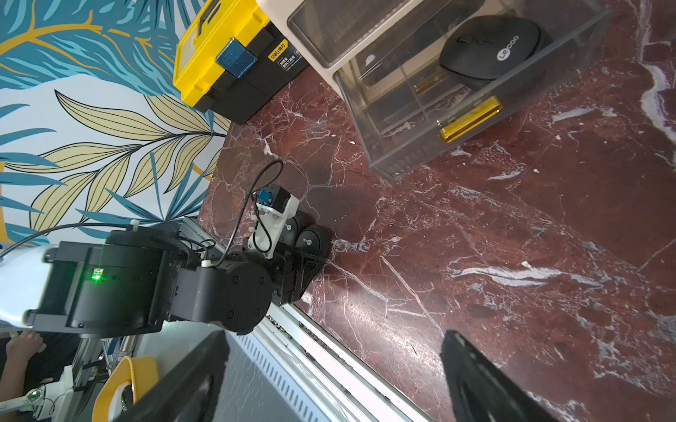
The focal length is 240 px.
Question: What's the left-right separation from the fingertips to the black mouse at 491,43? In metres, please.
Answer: 0.144 metres right.

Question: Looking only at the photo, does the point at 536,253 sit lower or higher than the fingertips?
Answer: Higher.

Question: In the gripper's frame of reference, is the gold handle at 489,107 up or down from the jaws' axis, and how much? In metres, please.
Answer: 0.069 metres up.

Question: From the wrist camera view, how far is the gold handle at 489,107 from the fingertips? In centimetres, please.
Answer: 20.8 centimetres.

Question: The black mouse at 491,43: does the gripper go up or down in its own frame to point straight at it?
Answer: Up.

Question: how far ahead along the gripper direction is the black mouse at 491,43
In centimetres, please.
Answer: 19.5 centimetres.

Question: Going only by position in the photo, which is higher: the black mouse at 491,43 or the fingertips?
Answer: The black mouse at 491,43.

